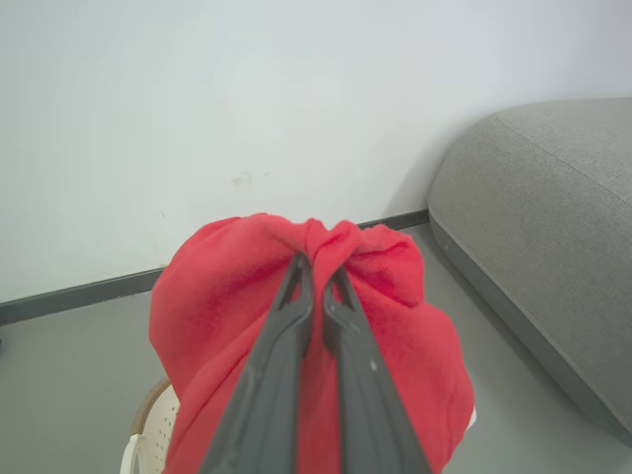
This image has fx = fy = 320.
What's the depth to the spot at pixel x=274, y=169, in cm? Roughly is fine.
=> 52 cm.
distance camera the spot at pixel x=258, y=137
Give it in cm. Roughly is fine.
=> Roughly 47 cm from the viewpoint.
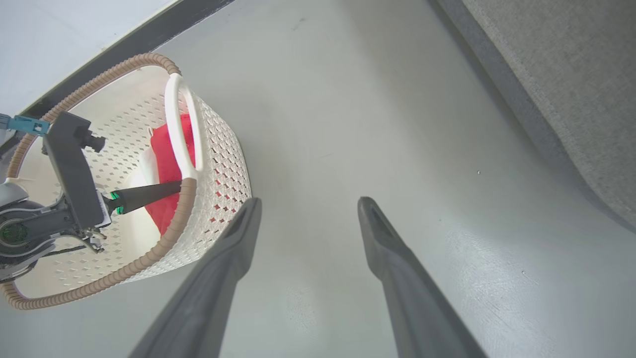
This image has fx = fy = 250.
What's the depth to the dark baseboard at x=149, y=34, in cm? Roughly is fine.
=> 45 cm.
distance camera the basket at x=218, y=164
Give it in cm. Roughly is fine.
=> Roughly 26 cm from the viewpoint.
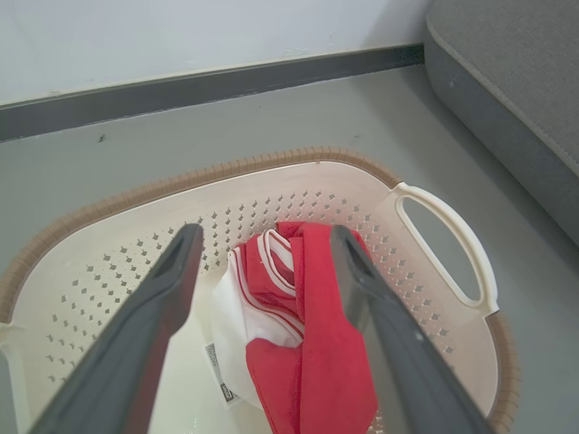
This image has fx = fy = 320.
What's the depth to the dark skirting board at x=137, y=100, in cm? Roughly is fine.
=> 41 cm.
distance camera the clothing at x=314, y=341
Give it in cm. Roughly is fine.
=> Roughly 24 cm from the viewpoint.
